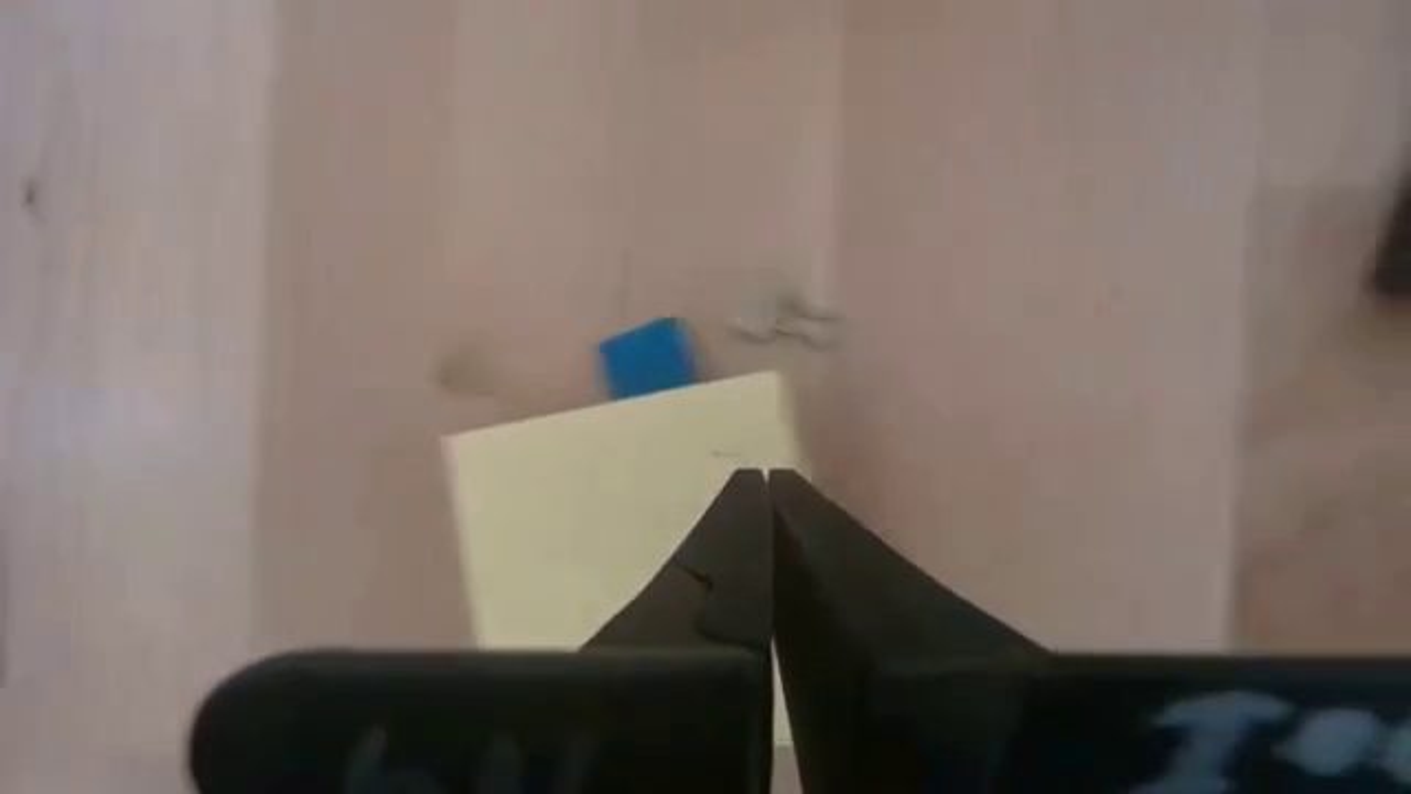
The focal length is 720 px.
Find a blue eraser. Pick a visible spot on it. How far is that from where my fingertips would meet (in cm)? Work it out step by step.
Where the fingertips would meet: pixel (770, 519), depth ≈ 10.9 cm
Blue eraser: pixel (649, 362), depth ≈ 16.9 cm
Ahead = object depth − fingertip depth = 16.9 − 10.9 = 6.0 cm
Right of the fingertips ≈ -2.2 cm
Down from the fingertips ≈ -2.6 cm
Straight-line distance = √(ahead² + right² + down²) = √(6.0² + (-2.2)² + (-2.6)²) = 6.9 cm
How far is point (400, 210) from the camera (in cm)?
17.8
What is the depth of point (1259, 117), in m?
0.159
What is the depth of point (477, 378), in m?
0.176
